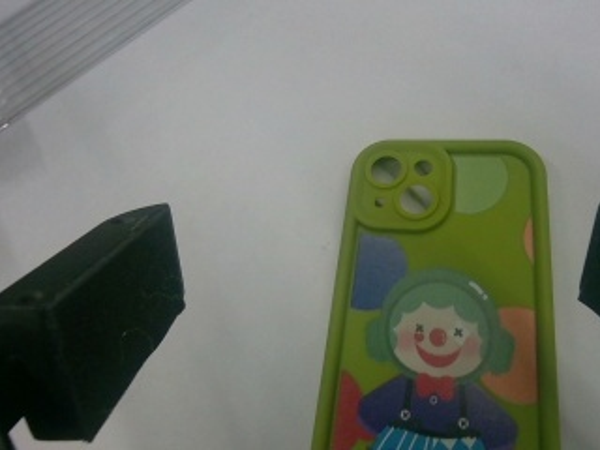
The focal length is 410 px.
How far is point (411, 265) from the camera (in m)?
0.150
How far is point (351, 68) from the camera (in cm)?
20.7
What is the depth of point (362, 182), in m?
0.167
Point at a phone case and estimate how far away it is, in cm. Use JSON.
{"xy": [439, 374], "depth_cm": 13.4}
